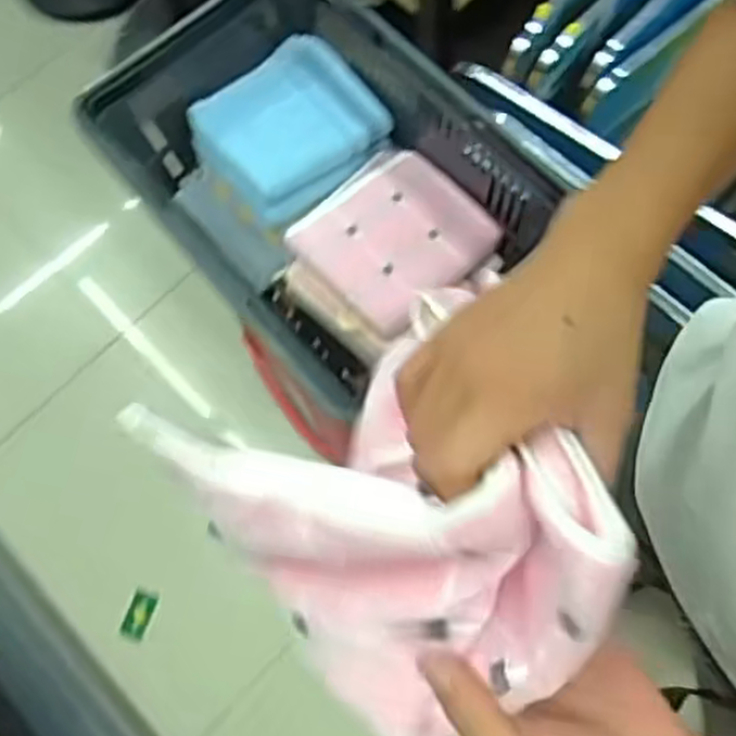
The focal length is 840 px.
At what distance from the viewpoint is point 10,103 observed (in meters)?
2.017

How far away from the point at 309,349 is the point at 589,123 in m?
0.438

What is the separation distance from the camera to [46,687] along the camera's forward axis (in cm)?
144.9

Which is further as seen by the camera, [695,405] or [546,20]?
[546,20]

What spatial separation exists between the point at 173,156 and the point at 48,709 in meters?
0.916

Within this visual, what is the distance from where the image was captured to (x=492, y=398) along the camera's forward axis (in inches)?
13.96

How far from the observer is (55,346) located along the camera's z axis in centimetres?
210.5

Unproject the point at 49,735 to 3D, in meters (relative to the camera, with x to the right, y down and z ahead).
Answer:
(-0.491, 0.555, 1.426)

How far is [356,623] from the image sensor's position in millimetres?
392

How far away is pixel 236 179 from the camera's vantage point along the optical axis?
0.981 m

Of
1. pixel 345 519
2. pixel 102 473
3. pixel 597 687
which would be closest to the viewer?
pixel 345 519

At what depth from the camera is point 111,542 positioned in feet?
5.195

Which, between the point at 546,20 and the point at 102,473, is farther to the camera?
the point at 102,473

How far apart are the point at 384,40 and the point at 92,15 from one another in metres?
1.293

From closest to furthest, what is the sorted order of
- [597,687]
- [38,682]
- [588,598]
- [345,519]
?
[588,598]
[345,519]
[597,687]
[38,682]

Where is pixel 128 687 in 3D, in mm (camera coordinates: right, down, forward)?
(-395, 518, 1514)

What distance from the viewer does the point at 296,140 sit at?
974 mm

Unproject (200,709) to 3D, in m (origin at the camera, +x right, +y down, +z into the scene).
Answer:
(-0.284, 0.570, 1.561)

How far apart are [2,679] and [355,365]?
2.770 feet

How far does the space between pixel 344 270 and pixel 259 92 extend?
250 millimetres

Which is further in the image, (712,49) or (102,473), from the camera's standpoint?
(102,473)

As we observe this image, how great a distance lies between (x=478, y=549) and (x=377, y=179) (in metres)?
0.707

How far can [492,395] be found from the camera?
355mm
